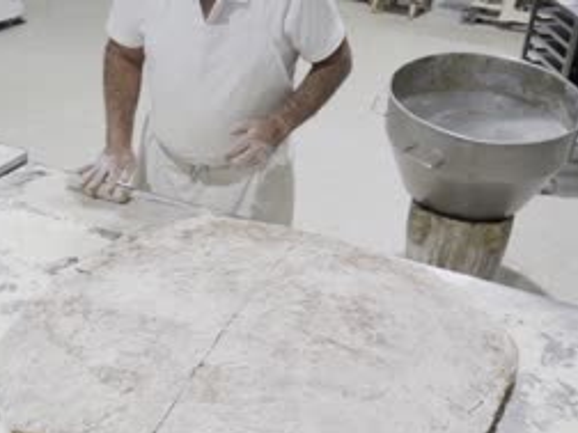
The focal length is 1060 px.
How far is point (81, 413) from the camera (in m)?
1.874
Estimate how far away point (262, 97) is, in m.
2.646
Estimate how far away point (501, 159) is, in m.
2.782
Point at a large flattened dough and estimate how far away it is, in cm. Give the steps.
Pixel: (264, 379)
Endpoints: (12, 328), (489, 424)
Size in pixels = √((489 - 12)² + (424 - 328)²) = 487 px
Physical size ≈ 88.7 cm
Distance from the camera = focal length × physical size / size in pixels = 1060 × 88.7 / 487 = 193.1 cm
